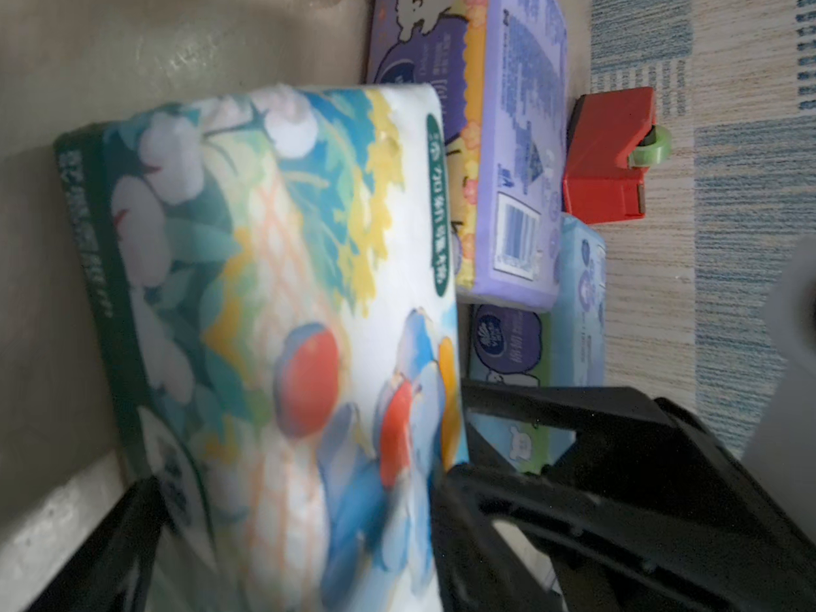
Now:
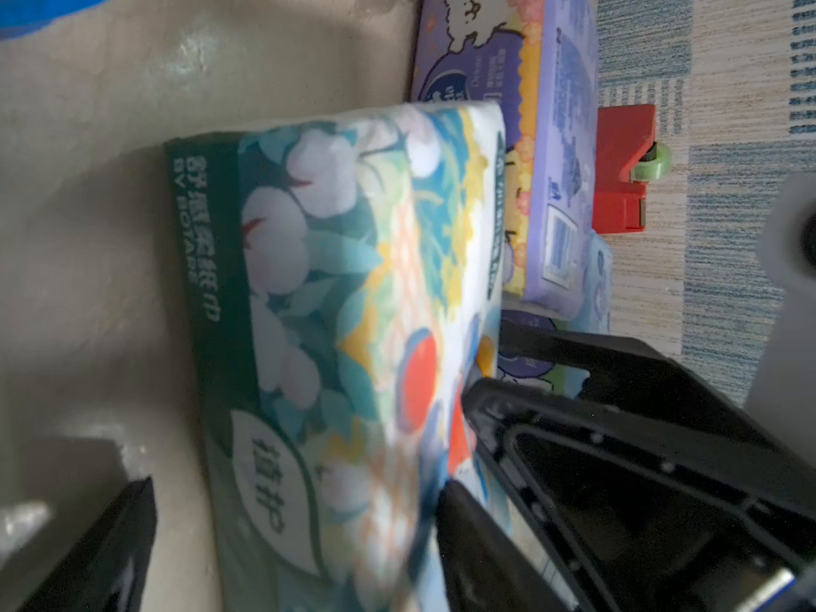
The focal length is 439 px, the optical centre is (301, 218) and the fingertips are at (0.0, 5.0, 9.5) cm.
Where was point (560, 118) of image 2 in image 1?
[510, 102]
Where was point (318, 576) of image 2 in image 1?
[220, 578]
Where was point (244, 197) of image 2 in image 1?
[111, 188]
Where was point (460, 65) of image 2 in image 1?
[409, 53]
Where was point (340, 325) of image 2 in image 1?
[202, 317]
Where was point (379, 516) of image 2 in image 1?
[263, 523]
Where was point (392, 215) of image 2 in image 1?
[250, 198]
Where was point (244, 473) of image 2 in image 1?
[157, 470]
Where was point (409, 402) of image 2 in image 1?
[295, 403]
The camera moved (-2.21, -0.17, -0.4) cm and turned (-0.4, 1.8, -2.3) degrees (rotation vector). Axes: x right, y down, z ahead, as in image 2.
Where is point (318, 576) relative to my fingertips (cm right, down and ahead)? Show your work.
In image 1: (220, 578)
Lens distortion: small
With the camera's turn undone = (220, 578) rotated by (0.4, -1.8, 2.3) degrees = (192, 572)
Shift in x = 192 − 318 = -126 px
Pixels from centre = 192 − 301 = -109 px
Depth = (focal length × move right − pixels from centre × move ahead) / shift = (439 × (-2.21) − (-109) × (-0.4)) / (-126) = (-970.19 − 43.6) / (-126) = -1013.79 / (-126) = 8.0 cm
Right of the camera ≈ 0.3 cm
Down from the camera ≈ 6.2 cm
Offset = (right, down, depth) − fingertips = (0.3, 6.2, 8.0) − (0.0, 5.0, 9.5) = (0.3, 1.2, -1.5) cm
Is that point where the fingertips would close? yes
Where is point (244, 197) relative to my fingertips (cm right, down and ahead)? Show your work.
In image 1: (111, 188)
Lens distortion: small
With the camera's turn undone = (111, 188) rotated by (0.4, -1.8, 2.3) degrees = (96, 176)
Shift in x = 96 − 244 = -148 px
Pixels from centre = 96 − 301 = -205 px
Depth = (focal length × move right − pixels from centre × move ahead) / shift = (439 × (-2.21) − (-205) × (-0.4)) / (-148) = (-970.19 − 82) / (-148) = -1052.19 / (-148) = 7.1 cm
Right of the camera = (x − centre x) × depth / focal length = (244 − 301) × 7.1 / 439 = -0.9 cm
Down from the camera = (y − centre y) × depth / focal length = (197 − 218) × 7.1 / 439 = -0.3 cm
Offset = (right, down, depth) − fingertips = (-0.9, -0.3, 7.1) − (0.0, 5.0, 9.5) = (-0.9, -5.3, -2.4) cm
Is that point where the fingertips would close? no
